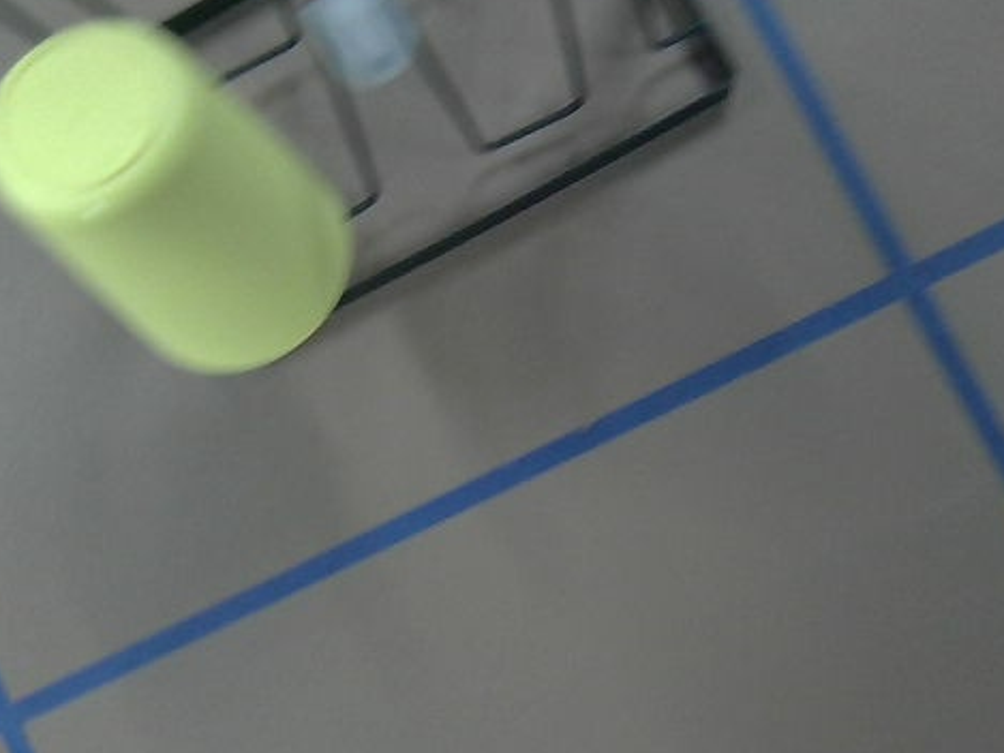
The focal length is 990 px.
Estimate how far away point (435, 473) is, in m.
0.40
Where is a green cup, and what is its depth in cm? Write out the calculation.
Pixel: (187, 214)
Opposite edges: (84, 282), (249, 109)
Size in pixels = √((249 - 84)² + (282 - 109)²) = 239 px
Actual size ≈ 6.4 cm
Distance from the camera = focal length · actual size / size in pixels = 990 · 6.4 / 239 = 26.5 cm
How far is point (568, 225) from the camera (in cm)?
39.0
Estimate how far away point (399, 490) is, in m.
0.40
